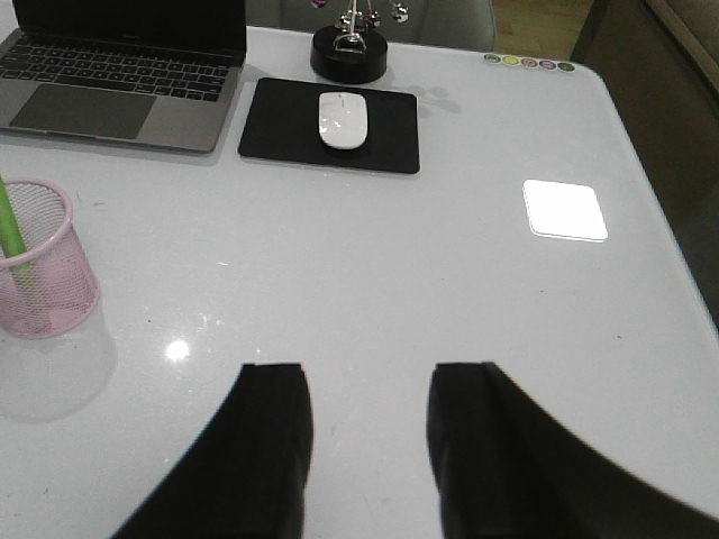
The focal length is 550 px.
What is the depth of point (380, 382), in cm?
45.5
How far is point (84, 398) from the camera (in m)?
0.424
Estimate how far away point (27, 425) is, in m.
0.407
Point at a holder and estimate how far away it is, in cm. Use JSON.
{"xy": [39, 264], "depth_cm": 39.7}
